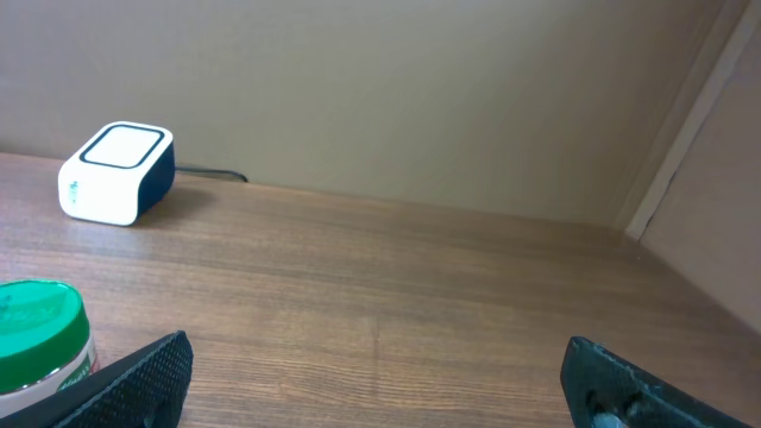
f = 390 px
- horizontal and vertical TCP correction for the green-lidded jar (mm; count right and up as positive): -175, -84
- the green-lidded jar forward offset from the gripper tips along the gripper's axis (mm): 80
